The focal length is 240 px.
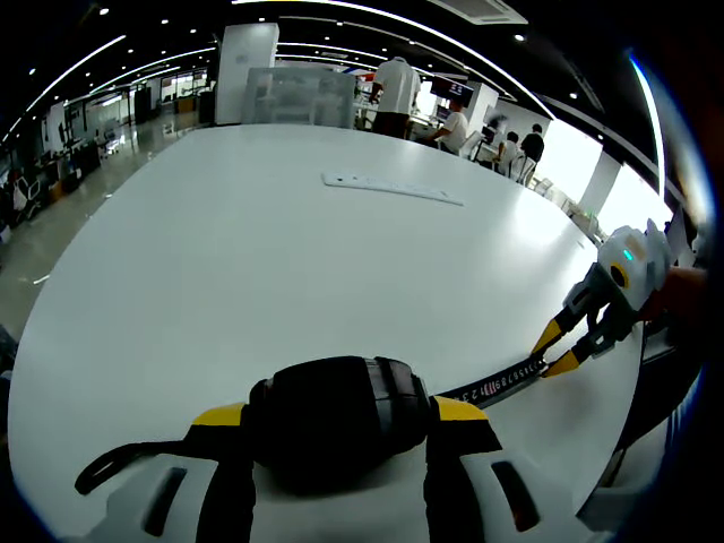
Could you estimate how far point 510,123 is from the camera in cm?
313.9

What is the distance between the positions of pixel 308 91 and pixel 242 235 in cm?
93.3

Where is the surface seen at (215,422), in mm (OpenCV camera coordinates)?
(-52, 54, 74)

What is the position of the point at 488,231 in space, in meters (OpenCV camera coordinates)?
(0.262, -0.102, 0.384)

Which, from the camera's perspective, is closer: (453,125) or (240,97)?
(453,125)

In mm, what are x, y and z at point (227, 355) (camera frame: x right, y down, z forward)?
(-86, 50, 153)

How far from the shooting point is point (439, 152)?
2.777 feet

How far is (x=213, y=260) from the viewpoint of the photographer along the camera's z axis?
21.0 cm

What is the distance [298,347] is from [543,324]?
0.312m

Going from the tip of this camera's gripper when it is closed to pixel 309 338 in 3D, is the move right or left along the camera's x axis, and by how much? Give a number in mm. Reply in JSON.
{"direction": "left", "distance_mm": 32}

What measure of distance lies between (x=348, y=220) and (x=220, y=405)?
25.2 centimetres

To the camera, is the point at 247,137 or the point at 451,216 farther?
the point at 247,137

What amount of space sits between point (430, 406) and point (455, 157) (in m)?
1.065

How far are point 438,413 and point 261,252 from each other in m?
0.209

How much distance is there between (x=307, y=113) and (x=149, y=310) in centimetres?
100.9

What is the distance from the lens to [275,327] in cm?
17.7

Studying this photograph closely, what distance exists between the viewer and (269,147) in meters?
0.471

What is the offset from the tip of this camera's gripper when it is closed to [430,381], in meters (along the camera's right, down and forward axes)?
(0.061, 0.016, 0.053)

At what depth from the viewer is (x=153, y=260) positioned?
19.2 centimetres

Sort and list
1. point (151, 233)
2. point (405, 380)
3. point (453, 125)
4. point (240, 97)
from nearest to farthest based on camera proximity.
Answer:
1. point (405, 380)
2. point (151, 233)
3. point (453, 125)
4. point (240, 97)

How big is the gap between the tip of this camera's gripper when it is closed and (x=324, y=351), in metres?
0.061

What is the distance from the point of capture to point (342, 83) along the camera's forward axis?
2.554ft

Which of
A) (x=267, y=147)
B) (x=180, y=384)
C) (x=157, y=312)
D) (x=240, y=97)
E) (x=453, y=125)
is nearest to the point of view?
(x=180, y=384)

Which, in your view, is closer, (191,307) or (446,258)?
(191,307)

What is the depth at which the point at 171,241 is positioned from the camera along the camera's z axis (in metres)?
0.216

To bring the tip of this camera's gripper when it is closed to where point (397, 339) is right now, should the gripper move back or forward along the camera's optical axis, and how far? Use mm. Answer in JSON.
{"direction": "forward", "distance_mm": 75}

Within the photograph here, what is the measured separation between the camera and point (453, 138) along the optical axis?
8.347 feet
